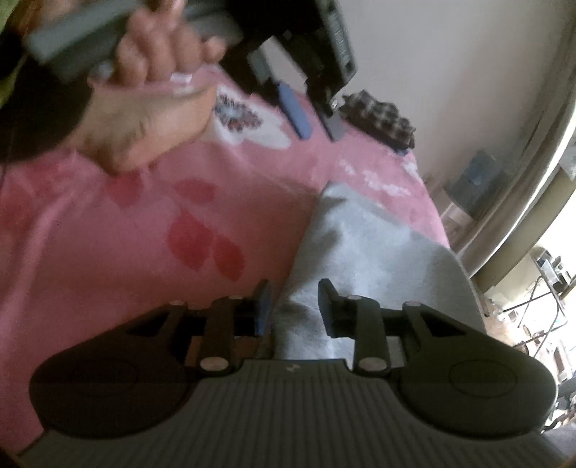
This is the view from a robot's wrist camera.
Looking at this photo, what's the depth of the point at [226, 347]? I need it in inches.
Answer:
Measured from the camera, the point at [226, 347] is 2.5 inches away.
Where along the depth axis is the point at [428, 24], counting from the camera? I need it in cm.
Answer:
The estimated depth of the point at [428, 24] from the camera is 107.0 centimeters.
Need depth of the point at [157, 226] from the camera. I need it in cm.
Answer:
The distance from the camera to the point at [157, 226] is 18.5 centimeters.
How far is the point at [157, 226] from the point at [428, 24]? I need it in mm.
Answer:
The distance of the point at [157, 226] from the point at [428, 24] is about 1761 millimeters.
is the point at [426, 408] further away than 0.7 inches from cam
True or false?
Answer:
True
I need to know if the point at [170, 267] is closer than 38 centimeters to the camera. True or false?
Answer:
True
